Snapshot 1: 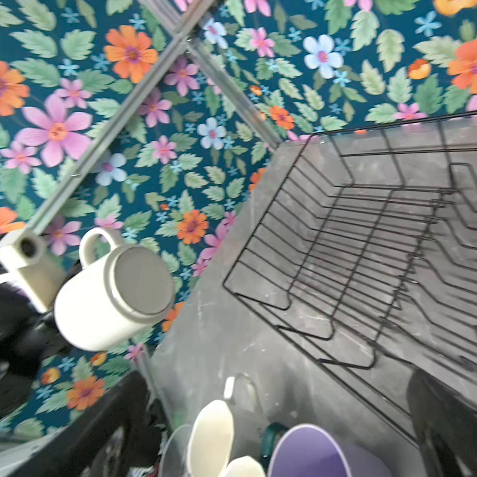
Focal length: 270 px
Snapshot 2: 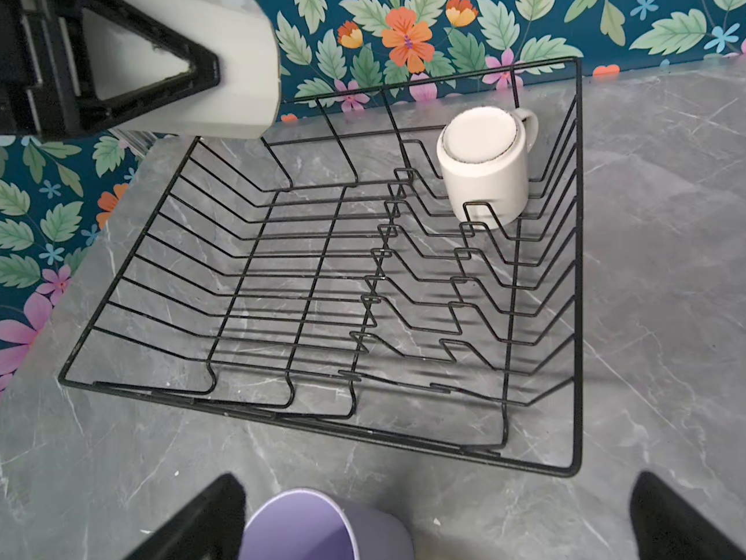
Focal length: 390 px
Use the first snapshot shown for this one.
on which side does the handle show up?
left
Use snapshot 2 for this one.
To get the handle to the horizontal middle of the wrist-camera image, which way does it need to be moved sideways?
left
